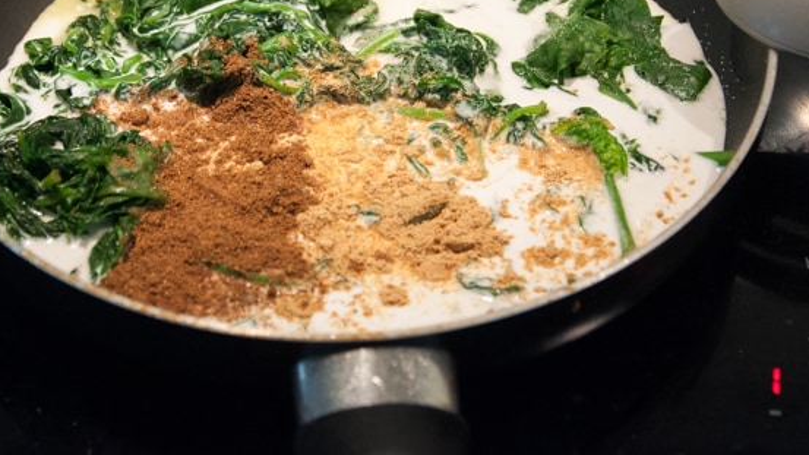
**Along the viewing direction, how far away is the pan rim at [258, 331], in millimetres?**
457 millimetres

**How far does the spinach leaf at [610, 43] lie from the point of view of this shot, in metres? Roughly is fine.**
0.59 metres

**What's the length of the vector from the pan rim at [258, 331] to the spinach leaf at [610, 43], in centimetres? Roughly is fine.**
20 centimetres

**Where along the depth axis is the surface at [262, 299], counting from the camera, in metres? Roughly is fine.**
0.51 metres

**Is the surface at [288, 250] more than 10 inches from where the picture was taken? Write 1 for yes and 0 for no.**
1

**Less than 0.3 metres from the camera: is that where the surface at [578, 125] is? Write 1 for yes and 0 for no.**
0

